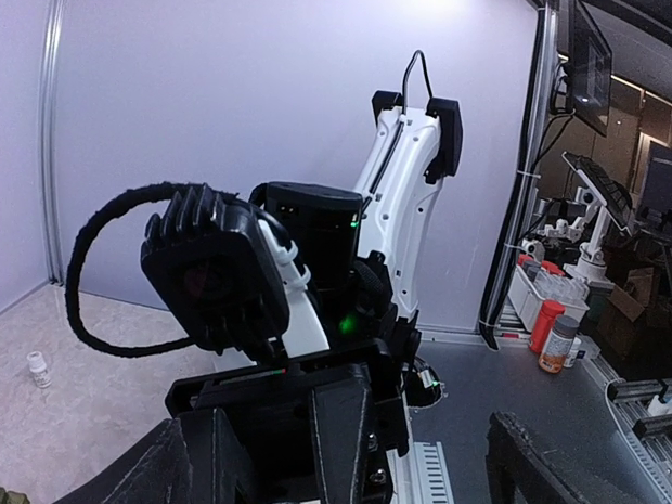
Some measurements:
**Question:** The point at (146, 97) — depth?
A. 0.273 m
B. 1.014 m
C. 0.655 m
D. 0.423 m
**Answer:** C. 0.655 m

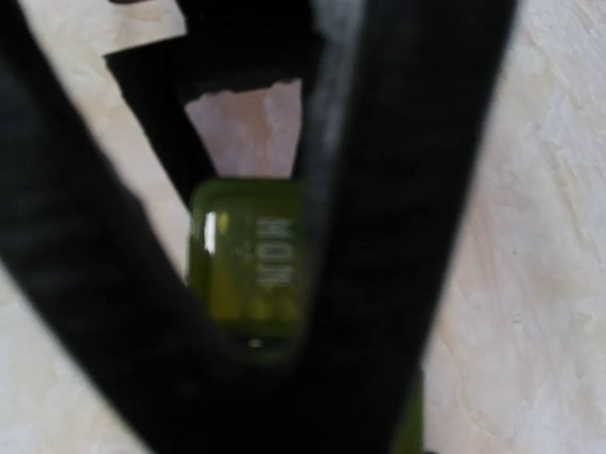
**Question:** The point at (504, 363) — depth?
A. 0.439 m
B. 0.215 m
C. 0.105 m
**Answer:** B. 0.215 m

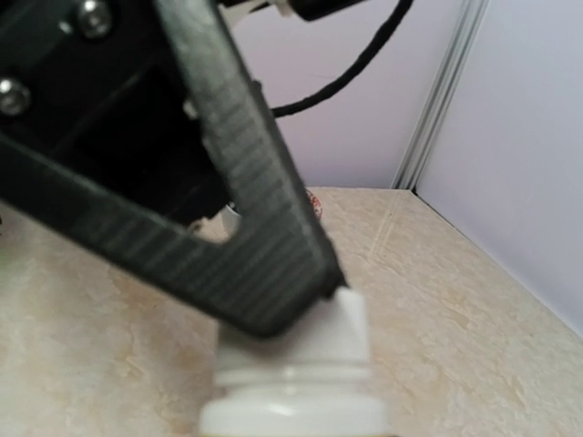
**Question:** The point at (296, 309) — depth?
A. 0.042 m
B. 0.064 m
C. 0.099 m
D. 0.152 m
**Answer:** B. 0.064 m

